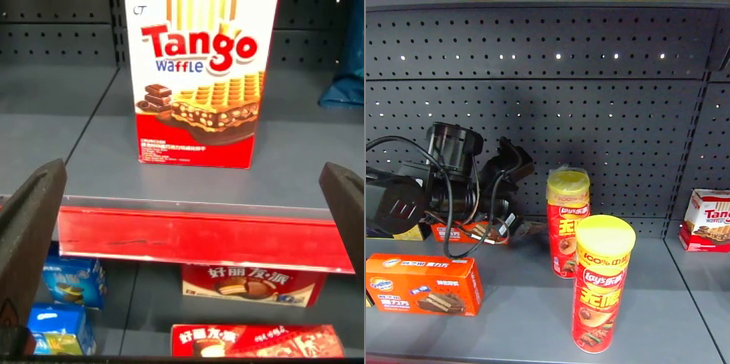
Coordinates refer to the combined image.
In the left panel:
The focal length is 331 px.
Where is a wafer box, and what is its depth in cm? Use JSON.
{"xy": [198, 82], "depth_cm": 26.8}
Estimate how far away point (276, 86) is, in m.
0.443
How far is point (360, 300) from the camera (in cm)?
64.6
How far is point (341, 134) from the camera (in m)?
0.344
